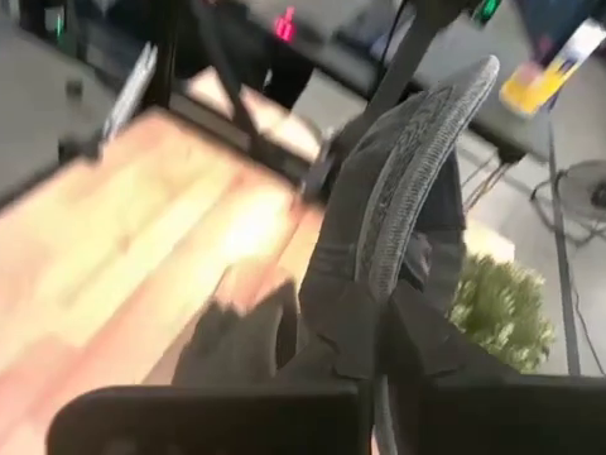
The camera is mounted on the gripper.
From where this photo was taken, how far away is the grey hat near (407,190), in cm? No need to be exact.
10 centimeters
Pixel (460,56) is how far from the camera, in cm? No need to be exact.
104 centimeters
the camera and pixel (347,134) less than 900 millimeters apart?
yes
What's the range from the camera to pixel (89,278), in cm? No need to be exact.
53 centimeters
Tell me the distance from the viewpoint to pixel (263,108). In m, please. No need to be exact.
0.87 meters
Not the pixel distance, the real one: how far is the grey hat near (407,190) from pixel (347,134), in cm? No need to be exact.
57 centimeters
